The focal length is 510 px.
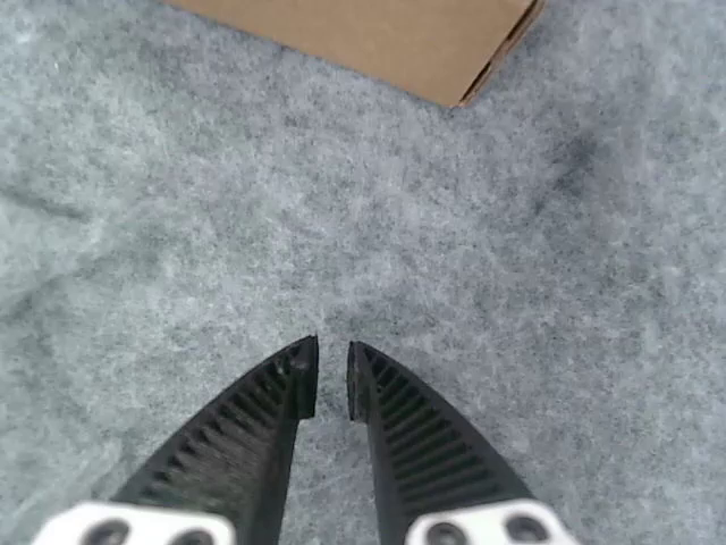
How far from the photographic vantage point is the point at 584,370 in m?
0.150

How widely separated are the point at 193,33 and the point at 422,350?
0.110 m

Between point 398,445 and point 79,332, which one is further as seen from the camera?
point 79,332

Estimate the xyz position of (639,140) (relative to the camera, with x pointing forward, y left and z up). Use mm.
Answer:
(157, -81, 41)

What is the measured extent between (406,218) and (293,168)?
35mm

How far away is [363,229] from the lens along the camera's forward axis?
146 mm

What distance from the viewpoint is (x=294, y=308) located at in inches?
5.56

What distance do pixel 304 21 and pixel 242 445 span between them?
10.6 cm

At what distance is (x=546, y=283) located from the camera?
0.495 feet

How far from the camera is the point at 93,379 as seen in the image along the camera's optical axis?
0.133 meters

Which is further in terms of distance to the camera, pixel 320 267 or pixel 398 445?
pixel 320 267

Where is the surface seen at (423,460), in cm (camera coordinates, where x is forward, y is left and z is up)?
(9.1, -0.9, -3.3)

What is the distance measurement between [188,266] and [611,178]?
0.126 m

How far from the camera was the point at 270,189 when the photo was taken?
0.470 feet

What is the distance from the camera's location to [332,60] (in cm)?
14.7

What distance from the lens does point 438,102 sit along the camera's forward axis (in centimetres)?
14.9

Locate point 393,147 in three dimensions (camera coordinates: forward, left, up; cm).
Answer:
(14.9, -0.6, 3.7)

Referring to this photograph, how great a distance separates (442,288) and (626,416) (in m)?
0.066

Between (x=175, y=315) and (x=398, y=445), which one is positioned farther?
(x=175, y=315)

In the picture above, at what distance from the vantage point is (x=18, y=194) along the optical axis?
13.3 centimetres

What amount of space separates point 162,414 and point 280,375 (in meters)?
0.041
